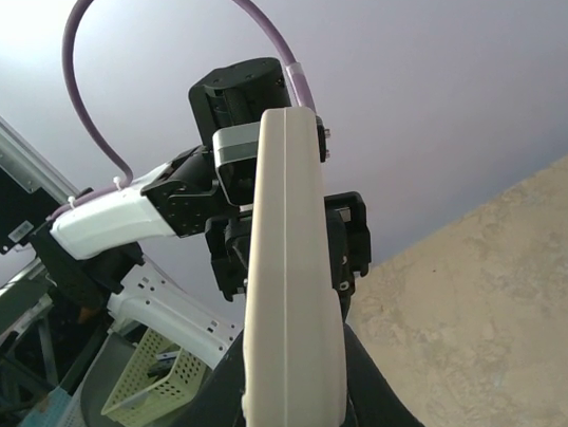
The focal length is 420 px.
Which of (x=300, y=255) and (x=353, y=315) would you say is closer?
(x=300, y=255)

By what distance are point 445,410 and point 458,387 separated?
32 millimetres

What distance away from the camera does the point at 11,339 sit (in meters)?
3.184

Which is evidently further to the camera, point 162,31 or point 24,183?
point 24,183

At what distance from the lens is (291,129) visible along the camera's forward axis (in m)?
0.093

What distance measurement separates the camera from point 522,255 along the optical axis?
1.870 feet

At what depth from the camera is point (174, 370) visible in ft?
2.682

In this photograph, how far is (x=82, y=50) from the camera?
0.695 metres

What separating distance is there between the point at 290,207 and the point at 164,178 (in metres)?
0.319

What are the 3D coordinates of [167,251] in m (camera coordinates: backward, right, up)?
(-0.878, -0.245, -0.078)

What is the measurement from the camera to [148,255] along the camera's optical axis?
88.5 centimetres

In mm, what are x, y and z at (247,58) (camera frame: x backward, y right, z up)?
(-678, -60, 256)

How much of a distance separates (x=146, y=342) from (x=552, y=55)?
3.456 feet

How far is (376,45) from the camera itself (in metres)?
0.653

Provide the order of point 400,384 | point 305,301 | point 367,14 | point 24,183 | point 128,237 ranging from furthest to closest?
point 24,183, point 367,14, point 400,384, point 128,237, point 305,301

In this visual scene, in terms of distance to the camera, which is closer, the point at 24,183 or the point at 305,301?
the point at 305,301

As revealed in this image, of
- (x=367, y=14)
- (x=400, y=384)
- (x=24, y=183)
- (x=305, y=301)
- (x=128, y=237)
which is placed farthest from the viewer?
(x=24, y=183)

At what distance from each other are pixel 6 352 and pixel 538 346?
142.77 inches

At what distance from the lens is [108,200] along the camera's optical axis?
1.389 ft

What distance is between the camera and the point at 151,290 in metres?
0.536

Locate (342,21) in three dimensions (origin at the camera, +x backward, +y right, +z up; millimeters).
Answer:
(-640, 93, 302)

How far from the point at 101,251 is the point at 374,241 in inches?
20.48

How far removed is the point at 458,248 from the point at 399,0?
0.403 m
